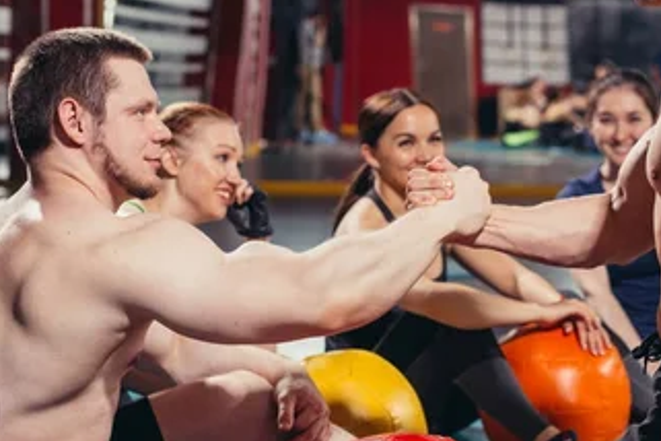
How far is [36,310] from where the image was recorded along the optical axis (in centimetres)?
262

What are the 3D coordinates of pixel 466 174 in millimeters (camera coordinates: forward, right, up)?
(3237, 294, 100)

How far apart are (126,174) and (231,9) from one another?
47.3 ft

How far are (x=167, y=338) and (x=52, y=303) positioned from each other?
3.53ft

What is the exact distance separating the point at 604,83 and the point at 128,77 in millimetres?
2768

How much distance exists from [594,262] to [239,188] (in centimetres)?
179

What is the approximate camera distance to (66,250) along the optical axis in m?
2.63

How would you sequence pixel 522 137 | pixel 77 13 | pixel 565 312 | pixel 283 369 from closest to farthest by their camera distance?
1. pixel 283 369
2. pixel 565 312
3. pixel 77 13
4. pixel 522 137

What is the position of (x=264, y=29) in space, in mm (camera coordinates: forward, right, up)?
(17675, -770, 2234)

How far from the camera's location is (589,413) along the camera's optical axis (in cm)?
445

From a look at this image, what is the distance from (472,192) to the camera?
3166 mm

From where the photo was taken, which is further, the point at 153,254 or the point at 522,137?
the point at 522,137

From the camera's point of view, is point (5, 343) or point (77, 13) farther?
point (77, 13)

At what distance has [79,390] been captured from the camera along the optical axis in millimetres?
2746

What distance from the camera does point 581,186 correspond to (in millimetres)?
5082

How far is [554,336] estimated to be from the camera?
179 inches

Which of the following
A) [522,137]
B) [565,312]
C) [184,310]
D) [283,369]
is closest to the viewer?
[184,310]

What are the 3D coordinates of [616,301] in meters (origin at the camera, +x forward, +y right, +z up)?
(5.06, 0.97, -0.28)

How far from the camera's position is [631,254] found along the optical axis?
322 cm

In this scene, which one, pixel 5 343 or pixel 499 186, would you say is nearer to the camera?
pixel 5 343

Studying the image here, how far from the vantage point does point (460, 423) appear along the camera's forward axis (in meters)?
4.76

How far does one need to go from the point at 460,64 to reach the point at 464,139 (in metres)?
1.05

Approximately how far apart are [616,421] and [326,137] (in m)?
14.6
